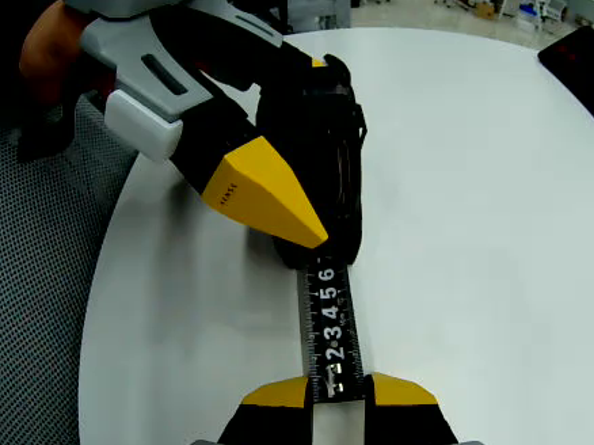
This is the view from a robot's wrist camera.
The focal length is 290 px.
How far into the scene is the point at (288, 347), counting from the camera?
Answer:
0.129 metres
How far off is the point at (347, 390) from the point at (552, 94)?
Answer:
0.370 metres
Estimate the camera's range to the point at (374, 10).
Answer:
2.324 metres
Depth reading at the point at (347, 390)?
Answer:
0.100 metres
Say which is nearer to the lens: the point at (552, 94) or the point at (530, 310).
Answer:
The point at (530, 310)
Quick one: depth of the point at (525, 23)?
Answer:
2.124 metres
